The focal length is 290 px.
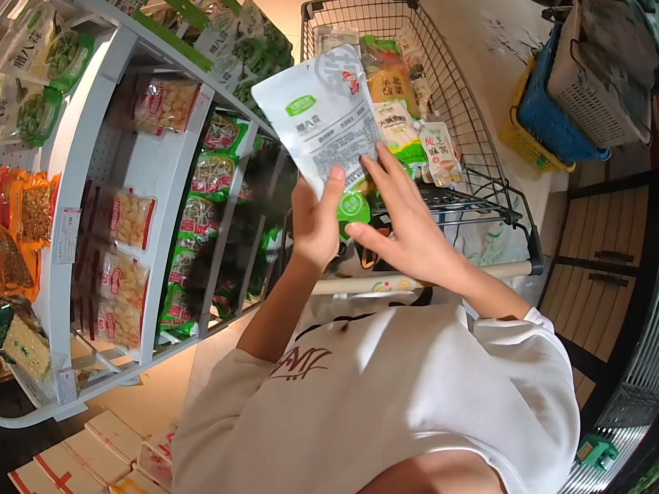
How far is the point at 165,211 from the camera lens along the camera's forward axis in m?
0.595

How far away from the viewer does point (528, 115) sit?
927mm

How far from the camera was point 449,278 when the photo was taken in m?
0.300

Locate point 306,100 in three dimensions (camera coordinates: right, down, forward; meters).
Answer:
(-0.019, -0.143, 0.257)

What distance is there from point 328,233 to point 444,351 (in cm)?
17.2

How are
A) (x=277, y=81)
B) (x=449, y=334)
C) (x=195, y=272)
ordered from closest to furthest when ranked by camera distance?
(x=277, y=81) < (x=449, y=334) < (x=195, y=272)

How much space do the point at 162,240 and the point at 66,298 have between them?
0.954 ft

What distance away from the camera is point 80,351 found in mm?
546

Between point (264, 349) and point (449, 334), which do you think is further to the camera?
point (264, 349)

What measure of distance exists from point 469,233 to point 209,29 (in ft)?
4.490

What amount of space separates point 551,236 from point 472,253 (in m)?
0.535

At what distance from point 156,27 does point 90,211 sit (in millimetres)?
494

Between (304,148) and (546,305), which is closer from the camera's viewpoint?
(304,148)

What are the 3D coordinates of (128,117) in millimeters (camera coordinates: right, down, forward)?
(-475, -317, 520)

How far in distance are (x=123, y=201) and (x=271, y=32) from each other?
67.7 centimetres

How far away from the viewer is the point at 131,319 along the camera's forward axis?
624 millimetres

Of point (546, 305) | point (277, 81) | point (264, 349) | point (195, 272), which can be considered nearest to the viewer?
point (277, 81)

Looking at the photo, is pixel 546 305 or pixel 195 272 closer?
pixel 195 272

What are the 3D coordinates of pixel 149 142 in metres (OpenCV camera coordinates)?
(-0.455, -0.272, 0.601)

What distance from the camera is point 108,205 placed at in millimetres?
571

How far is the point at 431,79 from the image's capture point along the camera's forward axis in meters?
0.782

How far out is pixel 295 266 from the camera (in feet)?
1.043

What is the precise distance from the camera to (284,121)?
0.253 metres
